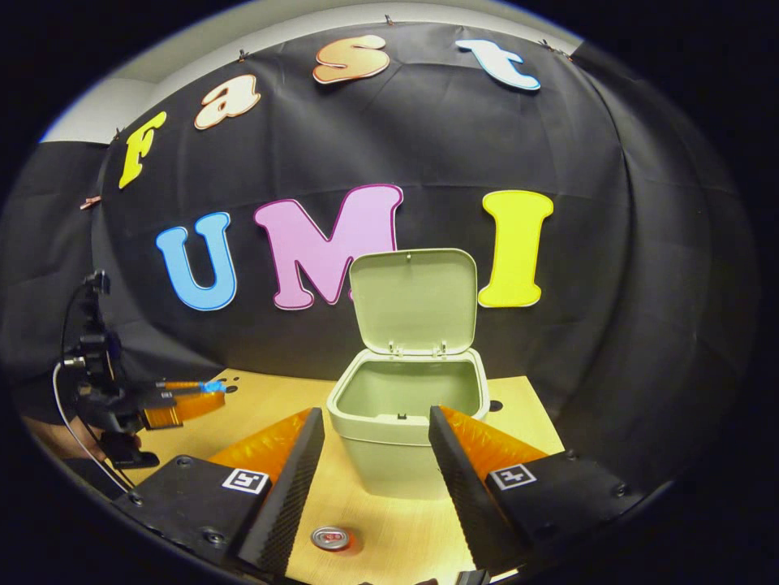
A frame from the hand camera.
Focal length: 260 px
Planning a pinch grasp on the lid at (413, 285): how wide is it? A rough figure will do. -> approx. 183 mm
Could you tell me how far apart the open-lidded bin at (416, 370) and the lid at (413, 285) really are? A rough figure will do. -> approx. 170 mm
the depth at the lid at (413, 285)? A rough figure will do. -> approx. 368 mm
